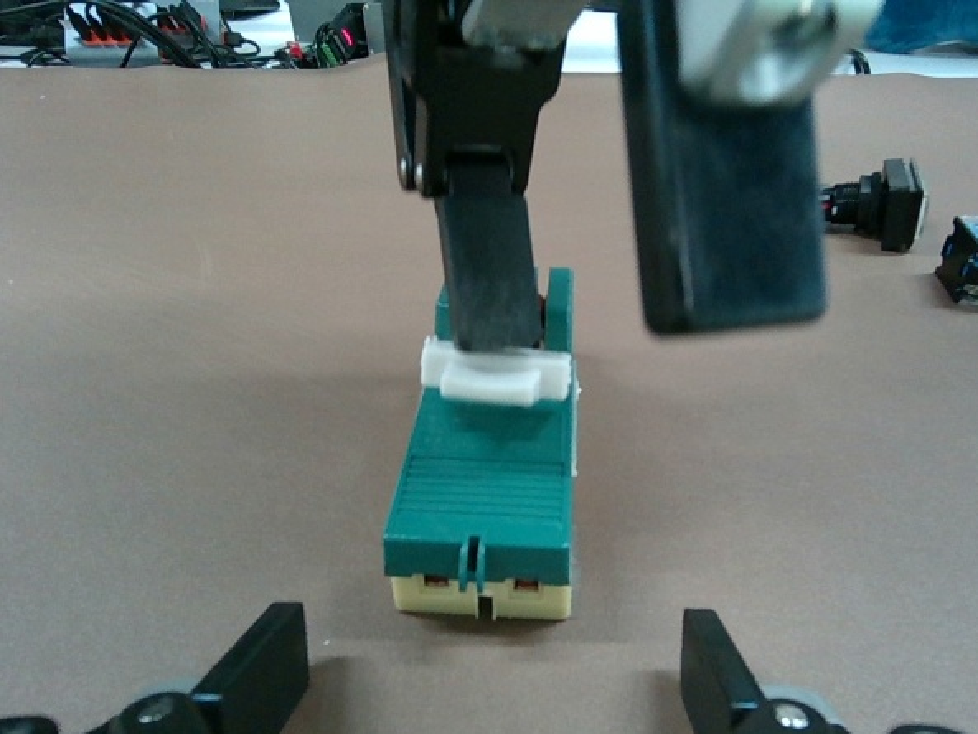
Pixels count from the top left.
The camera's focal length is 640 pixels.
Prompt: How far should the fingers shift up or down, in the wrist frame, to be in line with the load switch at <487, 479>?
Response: Up: 4.4 cm

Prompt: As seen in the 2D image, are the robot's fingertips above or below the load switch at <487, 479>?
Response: Below

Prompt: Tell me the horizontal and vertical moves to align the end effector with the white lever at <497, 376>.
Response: Right: 0.1 cm, up: 6.9 cm

